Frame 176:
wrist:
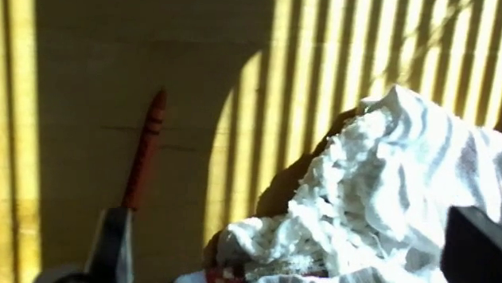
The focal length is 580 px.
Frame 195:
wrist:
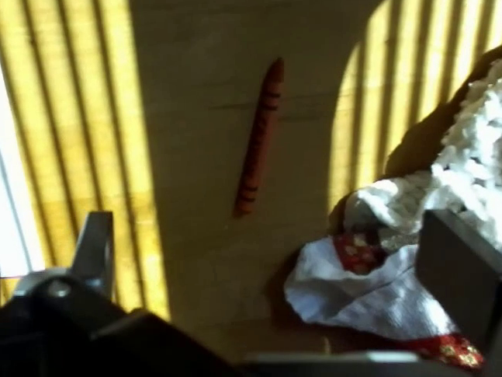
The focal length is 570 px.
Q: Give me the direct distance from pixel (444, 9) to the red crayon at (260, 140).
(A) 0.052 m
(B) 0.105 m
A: (B) 0.105 m
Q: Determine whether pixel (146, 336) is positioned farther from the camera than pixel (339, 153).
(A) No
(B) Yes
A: (A) No
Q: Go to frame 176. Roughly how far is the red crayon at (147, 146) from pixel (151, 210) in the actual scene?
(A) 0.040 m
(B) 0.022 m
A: (A) 0.040 m
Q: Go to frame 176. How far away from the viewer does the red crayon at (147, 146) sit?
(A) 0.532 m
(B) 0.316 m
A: (B) 0.316 m
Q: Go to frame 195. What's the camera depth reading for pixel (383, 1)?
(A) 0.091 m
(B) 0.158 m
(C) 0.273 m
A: (C) 0.273 m
